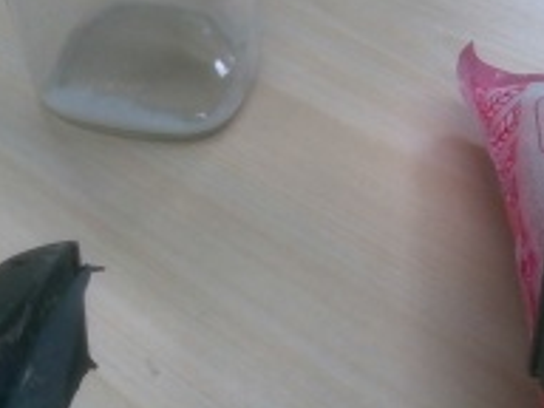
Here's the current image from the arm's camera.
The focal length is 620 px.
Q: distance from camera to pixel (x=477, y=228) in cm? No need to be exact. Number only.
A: 19
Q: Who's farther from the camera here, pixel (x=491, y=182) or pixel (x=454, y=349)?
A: pixel (x=491, y=182)
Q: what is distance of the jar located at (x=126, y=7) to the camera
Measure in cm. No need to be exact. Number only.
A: 22
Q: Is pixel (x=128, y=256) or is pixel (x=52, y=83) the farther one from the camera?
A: pixel (x=52, y=83)
